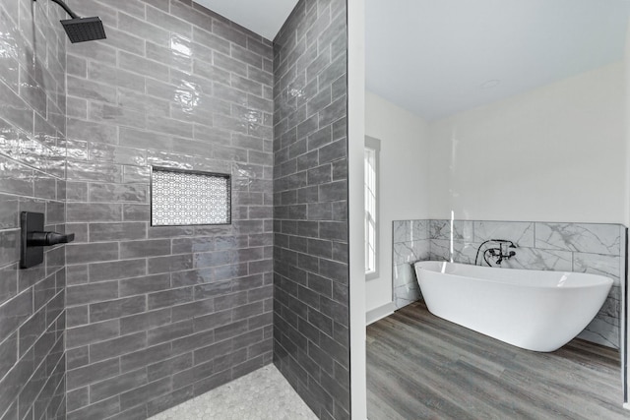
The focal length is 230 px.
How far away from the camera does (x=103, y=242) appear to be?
1.38 m

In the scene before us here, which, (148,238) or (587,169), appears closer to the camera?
(148,238)

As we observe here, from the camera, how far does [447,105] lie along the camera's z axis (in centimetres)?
298

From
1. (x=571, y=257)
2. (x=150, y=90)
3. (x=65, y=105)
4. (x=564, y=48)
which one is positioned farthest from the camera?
(x=571, y=257)

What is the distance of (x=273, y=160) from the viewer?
2.02 meters

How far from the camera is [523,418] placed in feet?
4.69

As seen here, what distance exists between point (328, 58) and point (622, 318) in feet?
8.96

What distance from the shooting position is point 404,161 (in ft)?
10.4

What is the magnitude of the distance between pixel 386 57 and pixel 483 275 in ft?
9.51

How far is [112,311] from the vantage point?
55.1 inches

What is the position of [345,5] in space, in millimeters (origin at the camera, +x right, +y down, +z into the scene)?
(169, -1153, 1291)

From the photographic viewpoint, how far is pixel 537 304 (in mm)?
2014

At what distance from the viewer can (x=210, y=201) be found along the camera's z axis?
1772 mm

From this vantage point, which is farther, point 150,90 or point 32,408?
point 150,90

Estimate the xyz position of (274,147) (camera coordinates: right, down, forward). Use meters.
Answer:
(-0.36, -0.55, 2.02)

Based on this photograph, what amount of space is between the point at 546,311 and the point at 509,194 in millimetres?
1391

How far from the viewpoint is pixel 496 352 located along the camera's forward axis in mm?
2072

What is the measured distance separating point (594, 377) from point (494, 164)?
2153 mm

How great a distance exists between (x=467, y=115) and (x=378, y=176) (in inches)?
58.7

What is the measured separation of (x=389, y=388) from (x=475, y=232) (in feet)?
7.77

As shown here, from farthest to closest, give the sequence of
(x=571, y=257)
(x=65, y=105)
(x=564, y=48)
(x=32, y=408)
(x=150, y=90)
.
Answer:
(x=571, y=257), (x=564, y=48), (x=150, y=90), (x=65, y=105), (x=32, y=408)

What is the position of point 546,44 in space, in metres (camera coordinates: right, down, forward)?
(1.95, -1.39, 1.93)

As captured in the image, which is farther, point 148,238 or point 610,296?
point 610,296
